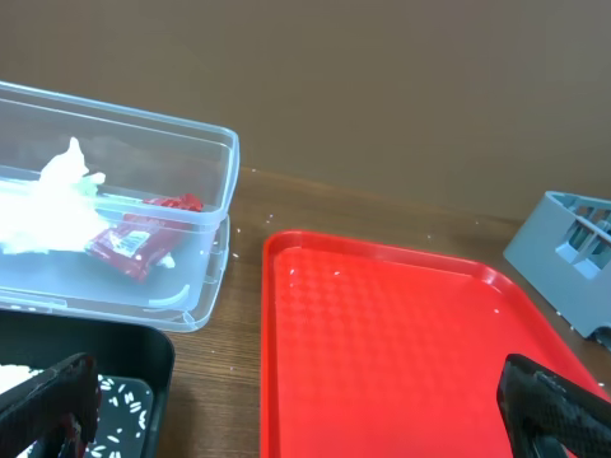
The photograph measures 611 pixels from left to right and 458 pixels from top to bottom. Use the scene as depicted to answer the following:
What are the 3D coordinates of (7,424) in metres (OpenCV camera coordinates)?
(-0.048, 0.032, 0.066)

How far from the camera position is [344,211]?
56.7cm

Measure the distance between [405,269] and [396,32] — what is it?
0.980 ft

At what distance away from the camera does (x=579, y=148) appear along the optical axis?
620 millimetres

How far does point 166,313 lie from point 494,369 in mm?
287

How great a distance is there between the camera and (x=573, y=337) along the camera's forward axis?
0.449m

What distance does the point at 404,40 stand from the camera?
52.7 centimetres

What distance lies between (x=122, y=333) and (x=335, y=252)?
0.258 meters

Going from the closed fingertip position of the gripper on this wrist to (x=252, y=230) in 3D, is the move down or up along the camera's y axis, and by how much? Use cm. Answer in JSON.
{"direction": "up", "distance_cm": 3.2}

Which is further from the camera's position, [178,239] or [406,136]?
[406,136]

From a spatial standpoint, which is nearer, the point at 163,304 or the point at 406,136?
the point at 163,304

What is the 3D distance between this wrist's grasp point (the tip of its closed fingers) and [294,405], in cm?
21.0

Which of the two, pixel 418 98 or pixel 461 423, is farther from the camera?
pixel 418 98

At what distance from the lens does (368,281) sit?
0.434 meters

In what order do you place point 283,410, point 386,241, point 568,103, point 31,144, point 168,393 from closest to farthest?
point 168,393
point 283,410
point 31,144
point 386,241
point 568,103

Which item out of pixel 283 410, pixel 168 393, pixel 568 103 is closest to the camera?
pixel 168 393

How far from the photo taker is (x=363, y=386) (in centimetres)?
31.5

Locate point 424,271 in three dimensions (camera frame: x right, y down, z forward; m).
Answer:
(0.138, 0.050, 0.480)

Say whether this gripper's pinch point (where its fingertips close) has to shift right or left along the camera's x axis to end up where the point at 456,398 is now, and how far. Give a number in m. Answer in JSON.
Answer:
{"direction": "right", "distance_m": 0.121}

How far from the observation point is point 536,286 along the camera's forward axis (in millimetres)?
523

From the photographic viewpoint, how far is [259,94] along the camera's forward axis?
21.73 inches

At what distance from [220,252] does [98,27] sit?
1.082ft

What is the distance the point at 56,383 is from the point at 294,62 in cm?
51.7

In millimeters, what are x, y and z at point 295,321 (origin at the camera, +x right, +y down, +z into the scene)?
(-8, 80, 357)

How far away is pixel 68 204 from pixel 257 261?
19.7cm

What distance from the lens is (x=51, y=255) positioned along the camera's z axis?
0.285 meters

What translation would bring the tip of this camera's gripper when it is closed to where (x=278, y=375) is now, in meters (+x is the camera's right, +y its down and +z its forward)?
(-0.019, 0.074, 0.207)
